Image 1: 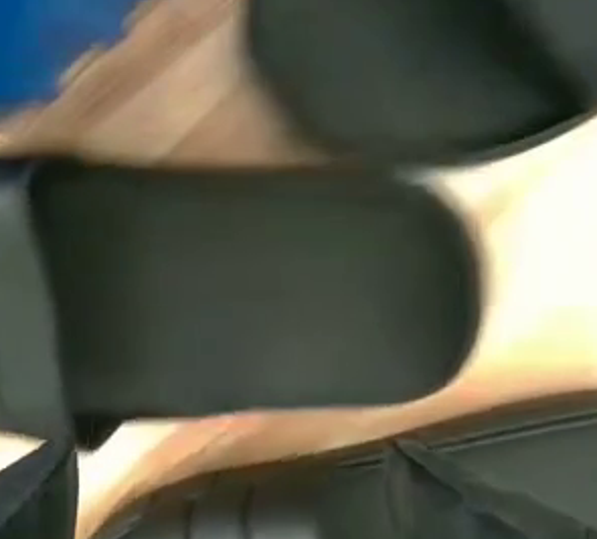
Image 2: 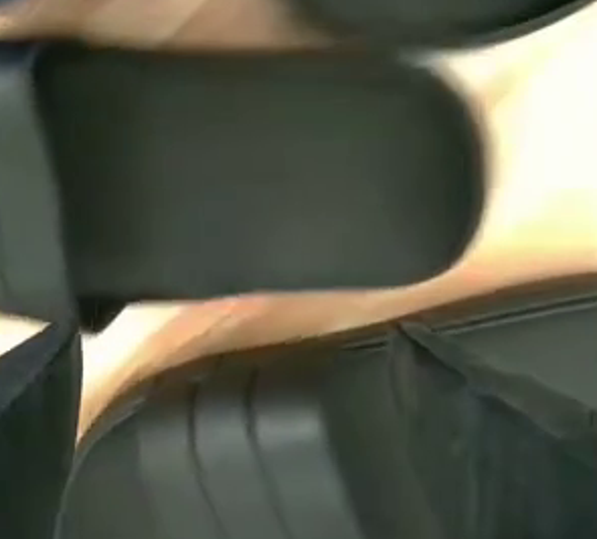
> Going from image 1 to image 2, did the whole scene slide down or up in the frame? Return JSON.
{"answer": "up"}
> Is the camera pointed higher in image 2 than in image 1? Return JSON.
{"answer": "no"}
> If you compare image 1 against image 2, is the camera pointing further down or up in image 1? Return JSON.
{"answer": "up"}
